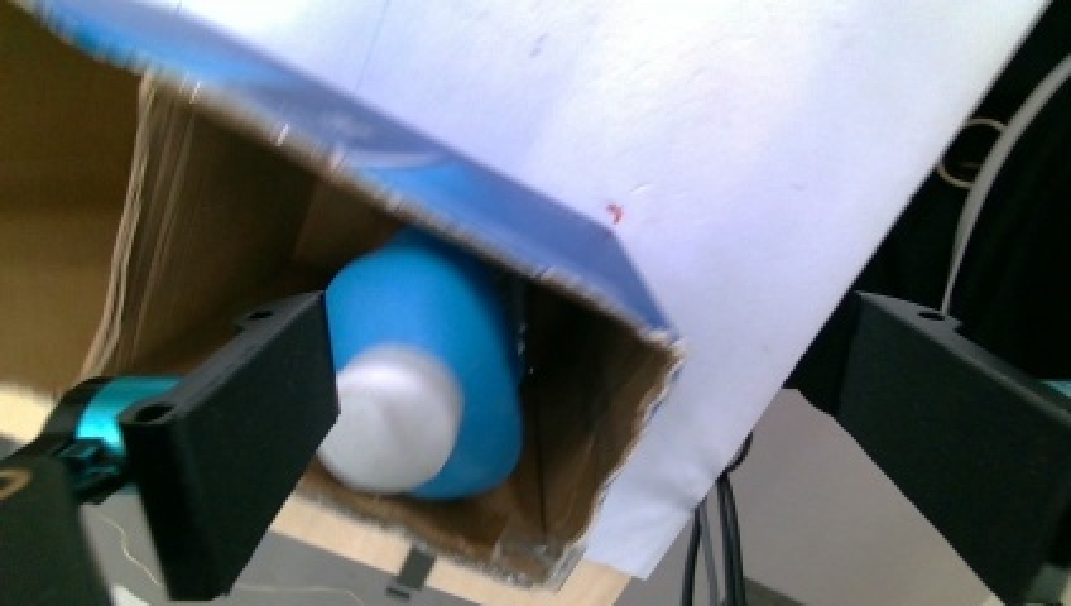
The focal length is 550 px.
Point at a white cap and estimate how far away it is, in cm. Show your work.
Position in the image: (387, 445)
Endpoints: (376, 491), (411, 349)
Span in pixels = √((411 − 376)² + (491 − 349)²) = 146 px
True span ≈ 3.4 cm
Depth = focal length × true span / span in pixels = 550 × 3.4 / 146 = 12.8 cm
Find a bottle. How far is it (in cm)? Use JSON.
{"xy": [423, 440], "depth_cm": 12.5}
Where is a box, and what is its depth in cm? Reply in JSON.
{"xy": [281, 175], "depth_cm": 23.6}
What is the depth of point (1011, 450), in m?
0.067
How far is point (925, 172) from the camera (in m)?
0.296
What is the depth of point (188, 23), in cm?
24.1
